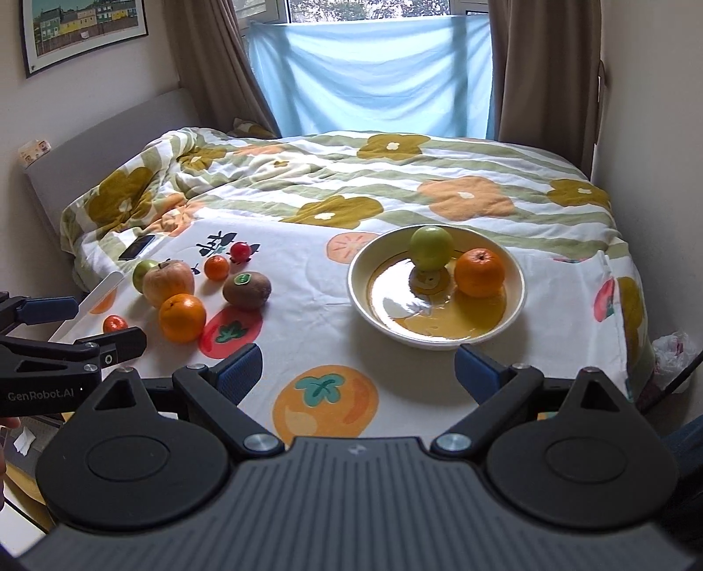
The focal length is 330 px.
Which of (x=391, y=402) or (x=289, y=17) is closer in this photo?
(x=391, y=402)

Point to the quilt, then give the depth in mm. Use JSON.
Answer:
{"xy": [395, 175], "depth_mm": 1032}

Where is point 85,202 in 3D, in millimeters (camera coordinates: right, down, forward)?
(-953, -244, 844)

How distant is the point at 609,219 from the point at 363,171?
80.3cm

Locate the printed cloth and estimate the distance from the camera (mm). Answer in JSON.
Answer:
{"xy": [307, 316], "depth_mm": 363}

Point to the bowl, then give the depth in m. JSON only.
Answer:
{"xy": [518, 303], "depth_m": 0.301}

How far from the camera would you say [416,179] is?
993mm

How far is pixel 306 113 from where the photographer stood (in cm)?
165.5

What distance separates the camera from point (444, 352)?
30.3cm

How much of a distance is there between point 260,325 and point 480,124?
60.20 inches

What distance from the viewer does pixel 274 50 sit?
1448 millimetres

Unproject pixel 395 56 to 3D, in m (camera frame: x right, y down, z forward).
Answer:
(0.194, -1.050, 1.337)

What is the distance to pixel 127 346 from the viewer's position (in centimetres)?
15.2

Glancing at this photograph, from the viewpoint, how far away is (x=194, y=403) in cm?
6.9

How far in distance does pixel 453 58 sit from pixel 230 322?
152.8cm

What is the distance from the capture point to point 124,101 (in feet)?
3.810

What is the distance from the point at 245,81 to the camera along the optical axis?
1.502 m

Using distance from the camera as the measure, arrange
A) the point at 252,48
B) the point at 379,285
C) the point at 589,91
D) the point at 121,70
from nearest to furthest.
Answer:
the point at 379,285, the point at 589,91, the point at 121,70, the point at 252,48

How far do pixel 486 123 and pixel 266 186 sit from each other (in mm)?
1112

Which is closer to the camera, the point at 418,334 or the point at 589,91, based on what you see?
the point at 418,334

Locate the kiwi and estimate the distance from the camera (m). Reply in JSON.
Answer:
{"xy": [247, 288], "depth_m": 0.361}
